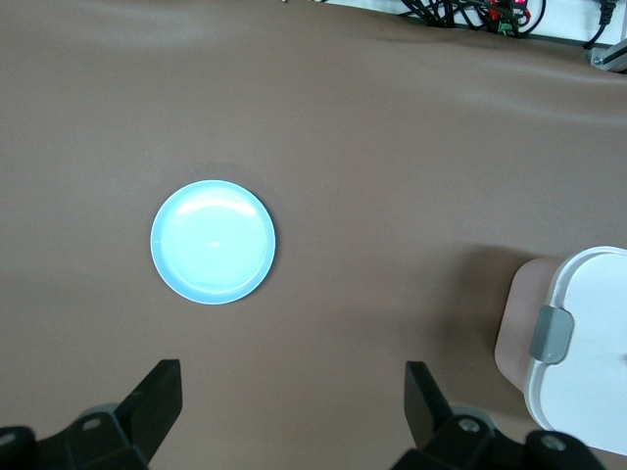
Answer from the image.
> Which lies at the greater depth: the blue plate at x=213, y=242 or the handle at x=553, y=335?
The blue plate sits farther back.
